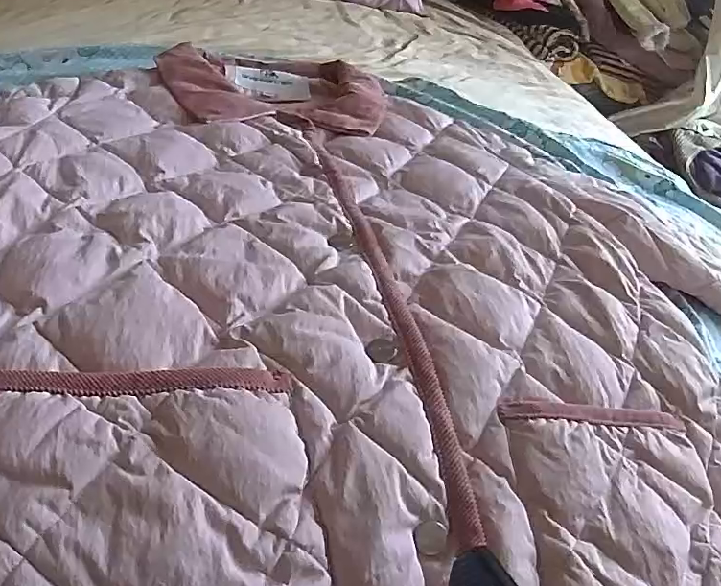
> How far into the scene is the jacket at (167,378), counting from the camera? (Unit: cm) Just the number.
23.2
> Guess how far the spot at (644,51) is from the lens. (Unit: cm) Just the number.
169.2
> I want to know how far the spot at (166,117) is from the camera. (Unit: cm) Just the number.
46.7
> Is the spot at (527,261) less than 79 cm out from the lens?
Yes
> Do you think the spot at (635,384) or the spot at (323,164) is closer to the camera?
spot at (635,384)
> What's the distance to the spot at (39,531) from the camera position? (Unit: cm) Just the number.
16.6
